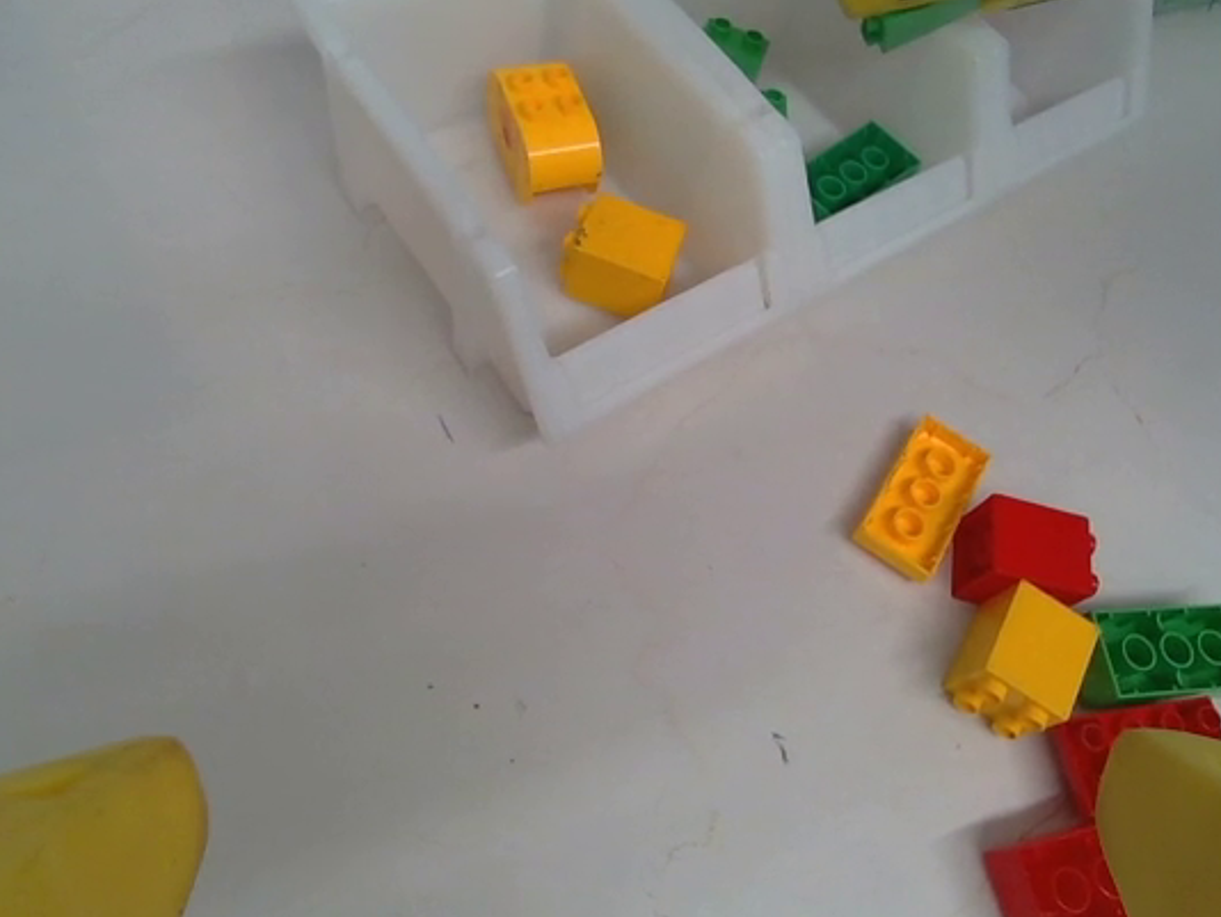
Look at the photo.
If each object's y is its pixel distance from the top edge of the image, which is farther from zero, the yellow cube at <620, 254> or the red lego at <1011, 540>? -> the red lego
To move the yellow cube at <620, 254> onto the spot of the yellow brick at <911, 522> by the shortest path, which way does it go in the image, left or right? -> right
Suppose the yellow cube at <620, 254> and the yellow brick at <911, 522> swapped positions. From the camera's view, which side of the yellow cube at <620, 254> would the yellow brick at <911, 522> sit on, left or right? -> left
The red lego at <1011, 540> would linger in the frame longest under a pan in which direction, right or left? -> right
